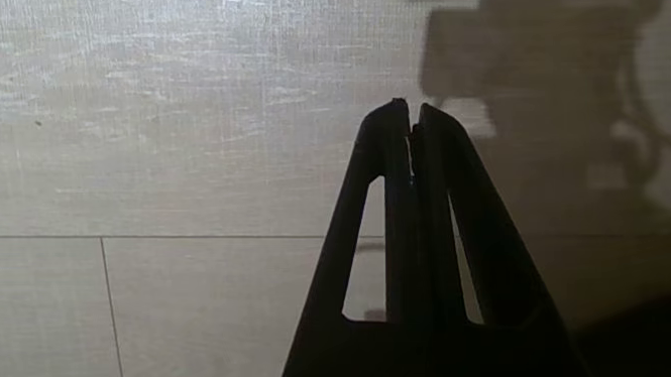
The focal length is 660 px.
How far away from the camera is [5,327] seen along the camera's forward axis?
0.54 meters

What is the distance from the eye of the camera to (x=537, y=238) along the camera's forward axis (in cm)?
49.4

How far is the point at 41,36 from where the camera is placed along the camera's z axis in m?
0.45

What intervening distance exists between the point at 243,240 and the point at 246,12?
17.0 cm

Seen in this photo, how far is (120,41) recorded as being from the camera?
1.475ft

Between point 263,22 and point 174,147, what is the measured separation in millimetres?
113

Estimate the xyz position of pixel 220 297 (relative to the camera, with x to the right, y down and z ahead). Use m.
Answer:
(-0.090, 0.085, 0.522)

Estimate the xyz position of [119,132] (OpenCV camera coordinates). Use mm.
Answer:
(-155, -41, 474)

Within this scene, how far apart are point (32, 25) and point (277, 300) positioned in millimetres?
267

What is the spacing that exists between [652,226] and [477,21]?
207 mm

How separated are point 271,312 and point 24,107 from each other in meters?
0.24

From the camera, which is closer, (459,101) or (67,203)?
(459,101)

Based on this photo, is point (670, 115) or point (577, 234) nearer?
point (670, 115)

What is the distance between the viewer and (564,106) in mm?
456

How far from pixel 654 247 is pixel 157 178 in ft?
1.24

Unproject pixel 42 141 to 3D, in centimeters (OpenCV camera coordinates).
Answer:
(-21.2, -3.5, 47.9)

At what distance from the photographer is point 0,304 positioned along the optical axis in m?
0.53

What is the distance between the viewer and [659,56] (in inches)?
17.37

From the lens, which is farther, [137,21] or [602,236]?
[602,236]

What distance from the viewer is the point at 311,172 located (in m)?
0.48

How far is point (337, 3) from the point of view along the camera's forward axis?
0.43 m
